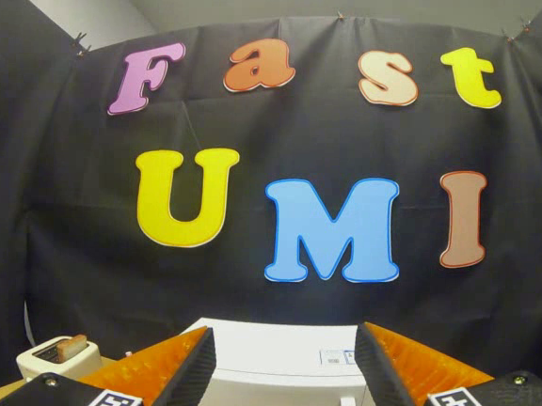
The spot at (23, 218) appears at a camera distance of seventy-nine centimetres.
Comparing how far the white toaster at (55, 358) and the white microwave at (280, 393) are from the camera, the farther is the white toaster.
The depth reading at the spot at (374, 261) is seventy centimetres.
